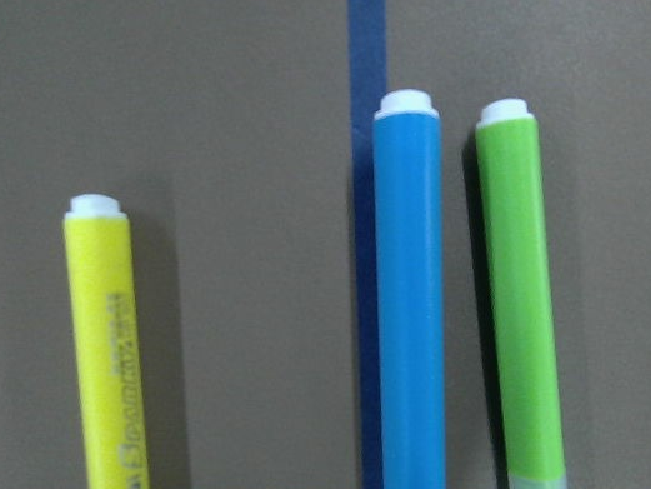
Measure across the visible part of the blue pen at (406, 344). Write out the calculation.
Real size: about 1.5 cm
Endpoints: (380, 345), (442, 344)
Size in the image = sqrt((442 - 380)^2 + (345 - 344)^2) = 62 px
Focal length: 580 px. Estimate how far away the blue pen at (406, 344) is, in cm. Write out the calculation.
Depth = focal length * real size / size in the image = 580 * 1.5 / 62 = 14.0 cm
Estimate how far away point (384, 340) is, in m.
0.14
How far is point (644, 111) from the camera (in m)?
0.15
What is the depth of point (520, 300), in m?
0.15
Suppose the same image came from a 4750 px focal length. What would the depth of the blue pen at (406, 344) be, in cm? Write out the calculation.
Depth = focal length * real size / size in the image = 4750 * 1.5 / 62 = 114.9 cm
